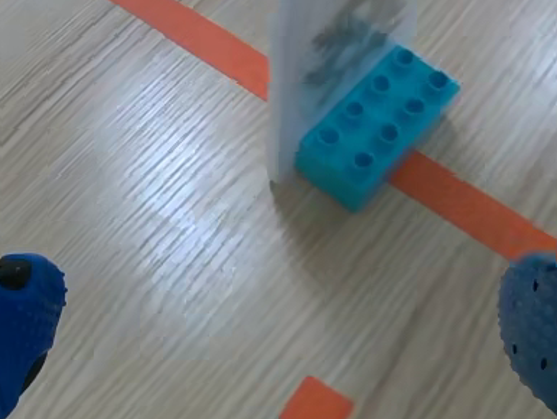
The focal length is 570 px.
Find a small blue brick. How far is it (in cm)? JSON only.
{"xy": [349, 153], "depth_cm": 21.2}
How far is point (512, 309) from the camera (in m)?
0.102
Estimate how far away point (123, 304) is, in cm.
21.7
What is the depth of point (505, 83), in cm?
24.6
